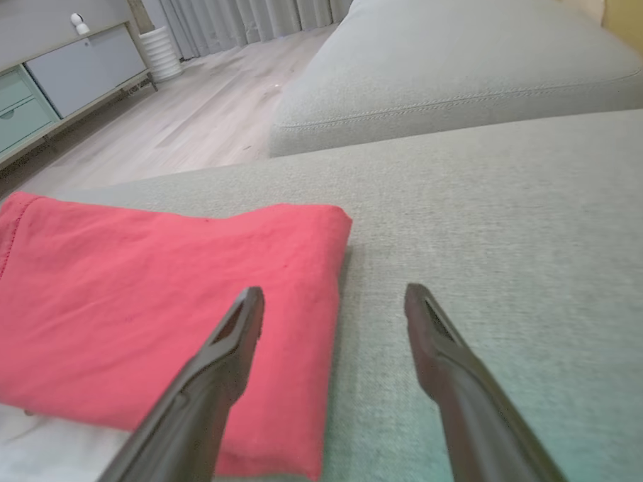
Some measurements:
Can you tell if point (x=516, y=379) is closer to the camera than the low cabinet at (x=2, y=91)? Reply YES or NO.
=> YES
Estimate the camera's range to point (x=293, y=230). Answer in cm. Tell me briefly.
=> The distance between the lens and point (x=293, y=230) is 17.4cm.
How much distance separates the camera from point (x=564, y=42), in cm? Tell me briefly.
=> Seen from the camera, point (x=564, y=42) lies at a depth of 49.1cm.
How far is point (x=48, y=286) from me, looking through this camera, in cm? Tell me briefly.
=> Measured from the camera, point (x=48, y=286) is 17.7cm away.
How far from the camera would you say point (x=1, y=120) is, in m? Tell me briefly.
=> The distance between the lens and point (x=1, y=120) is 1.771m.
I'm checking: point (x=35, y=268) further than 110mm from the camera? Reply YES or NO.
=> YES
